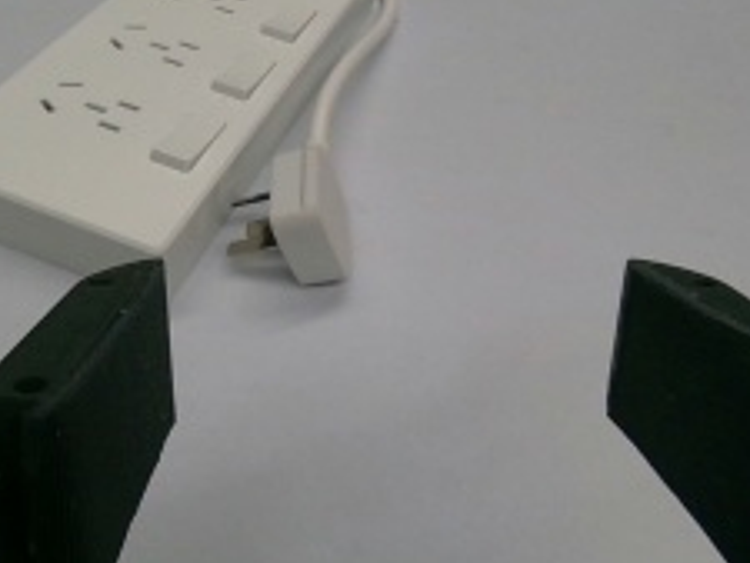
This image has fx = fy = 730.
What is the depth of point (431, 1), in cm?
37.5
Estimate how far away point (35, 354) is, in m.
0.08
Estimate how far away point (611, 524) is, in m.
0.20
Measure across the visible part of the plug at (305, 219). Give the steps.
Actual size ≈ 3.6 cm
Endpoints: (287, 263), (329, 165)
Size in the image = √((329 − 287)² + (263 − 165)²) = 107 px
